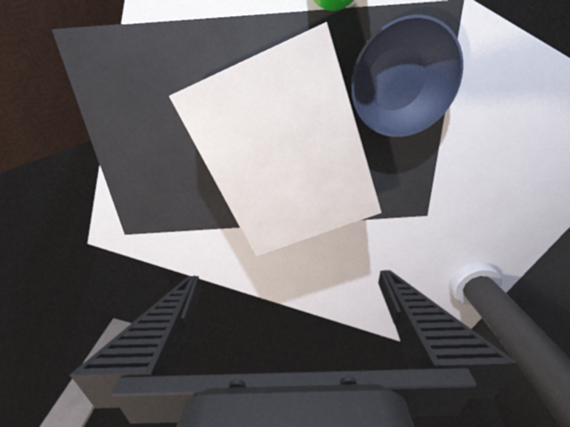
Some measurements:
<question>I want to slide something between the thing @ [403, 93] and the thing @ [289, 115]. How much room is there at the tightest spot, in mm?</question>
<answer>About 14 mm</answer>
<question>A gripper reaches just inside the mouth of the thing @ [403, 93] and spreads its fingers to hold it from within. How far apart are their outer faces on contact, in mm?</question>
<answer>About 135 mm</answer>
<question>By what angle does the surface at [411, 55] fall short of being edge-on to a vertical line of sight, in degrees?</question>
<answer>About 89°</answer>
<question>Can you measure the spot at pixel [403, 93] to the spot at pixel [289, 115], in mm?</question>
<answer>About 190 mm</answer>
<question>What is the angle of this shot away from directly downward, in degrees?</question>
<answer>About 26°</answer>
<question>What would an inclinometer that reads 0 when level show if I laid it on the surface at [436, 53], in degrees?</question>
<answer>About 45°</answer>
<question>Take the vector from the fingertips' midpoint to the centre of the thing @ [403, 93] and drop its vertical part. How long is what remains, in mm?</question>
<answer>About 178 mm</answer>
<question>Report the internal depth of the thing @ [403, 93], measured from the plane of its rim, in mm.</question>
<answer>About 38 mm</answer>
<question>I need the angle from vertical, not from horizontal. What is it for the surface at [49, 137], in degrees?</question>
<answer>About 0°</answer>
